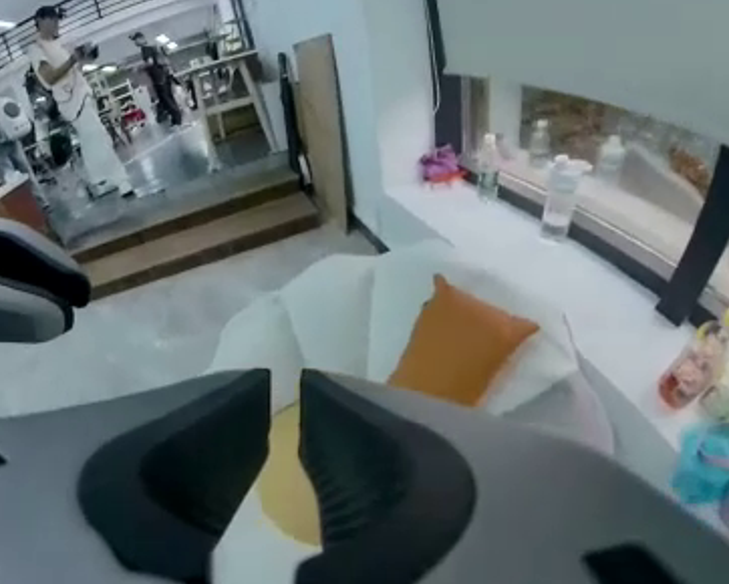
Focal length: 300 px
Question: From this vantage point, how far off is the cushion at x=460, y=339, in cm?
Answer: 55.2 cm

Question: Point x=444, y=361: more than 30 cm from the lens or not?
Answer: yes

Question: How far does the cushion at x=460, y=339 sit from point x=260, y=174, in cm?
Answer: 187.2 cm

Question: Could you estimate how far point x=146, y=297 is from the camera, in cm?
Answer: 153.0 cm

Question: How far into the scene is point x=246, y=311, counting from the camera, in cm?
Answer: 79.0 cm

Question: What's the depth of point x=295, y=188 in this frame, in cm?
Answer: 190.2 cm

